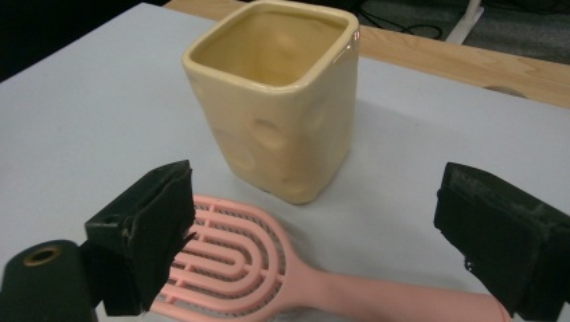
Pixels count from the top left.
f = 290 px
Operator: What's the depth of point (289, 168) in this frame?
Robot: 18 cm.
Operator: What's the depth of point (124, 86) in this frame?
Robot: 35 cm.
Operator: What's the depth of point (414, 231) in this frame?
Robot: 20 cm.
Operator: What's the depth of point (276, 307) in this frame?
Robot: 16 cm.
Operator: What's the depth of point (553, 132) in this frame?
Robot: 23 cm.
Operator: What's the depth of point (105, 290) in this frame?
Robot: 6 cm.
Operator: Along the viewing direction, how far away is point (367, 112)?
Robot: 27 cm.
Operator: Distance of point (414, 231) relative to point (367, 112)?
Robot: 12 cm.
